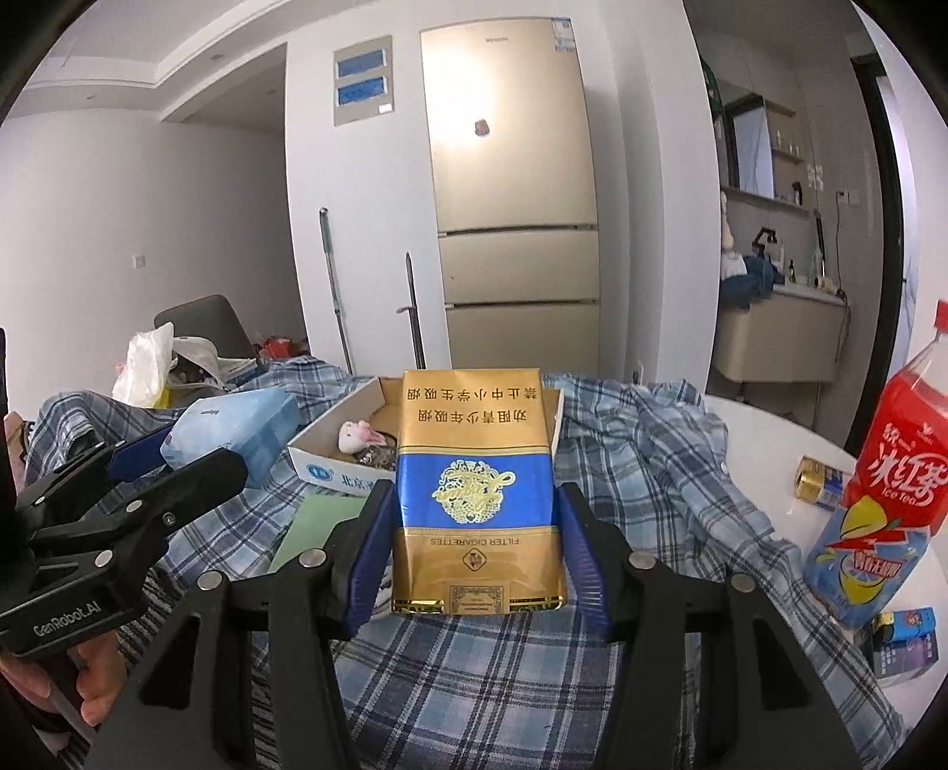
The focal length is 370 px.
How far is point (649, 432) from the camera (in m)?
0.313
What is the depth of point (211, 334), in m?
0.949
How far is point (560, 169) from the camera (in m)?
0.961
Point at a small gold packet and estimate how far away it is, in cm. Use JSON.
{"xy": [479, 533], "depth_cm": 10.5}
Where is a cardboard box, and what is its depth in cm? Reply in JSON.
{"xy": [317, 458], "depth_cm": 30.3}
